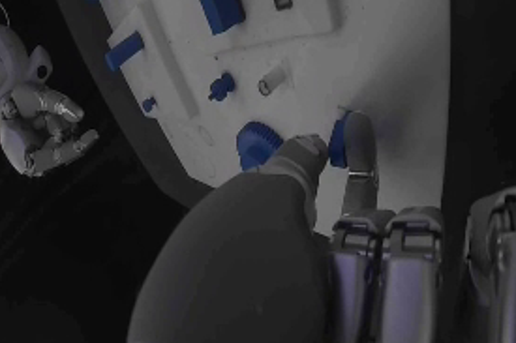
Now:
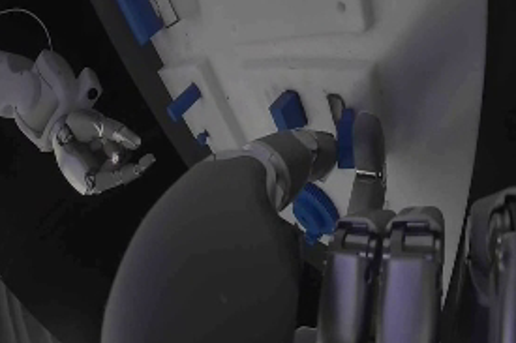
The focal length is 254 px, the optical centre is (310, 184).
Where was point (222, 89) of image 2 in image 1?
[165, 31]
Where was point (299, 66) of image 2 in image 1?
out of view
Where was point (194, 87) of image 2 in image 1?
[136, 35]
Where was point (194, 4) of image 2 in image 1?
out of view
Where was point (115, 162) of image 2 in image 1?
[57, 139]
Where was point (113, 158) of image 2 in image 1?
[56, 135]
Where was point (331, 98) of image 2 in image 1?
out of view
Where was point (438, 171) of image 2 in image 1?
[408, 26]
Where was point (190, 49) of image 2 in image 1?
out of view
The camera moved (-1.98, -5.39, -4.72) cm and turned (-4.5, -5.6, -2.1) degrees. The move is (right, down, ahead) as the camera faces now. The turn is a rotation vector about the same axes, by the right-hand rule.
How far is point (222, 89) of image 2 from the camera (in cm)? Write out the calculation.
Match in image 1: (165, 31)
Lens distortion: too large to triangulate
Depth by eye: about 24.6 cm
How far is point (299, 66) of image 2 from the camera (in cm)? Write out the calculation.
Match in image 1: out of view, so can't triangulate
Depth by eye: about 14.6 cm
